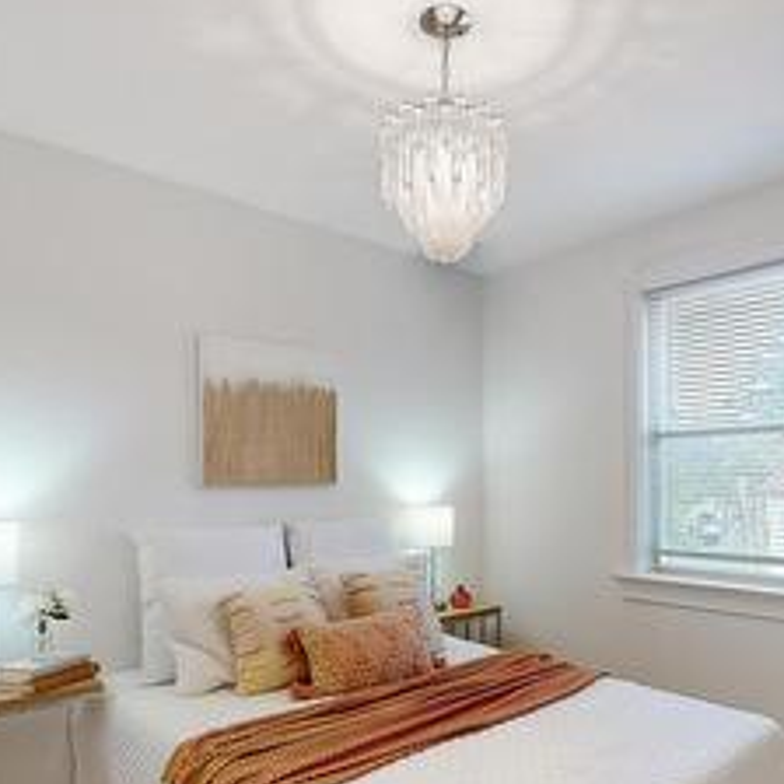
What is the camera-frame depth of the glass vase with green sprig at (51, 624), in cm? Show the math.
Opposite edges: (51, 589), (51, 653)
Physical size across the view ~ 21.6 cm
Size in pixels = 653 - 589 = 64 px
Focal length ~ 700 px
Depth = focal length * physical size / size in pixels = 700 * 21.6 / 64 = 236.3 cm
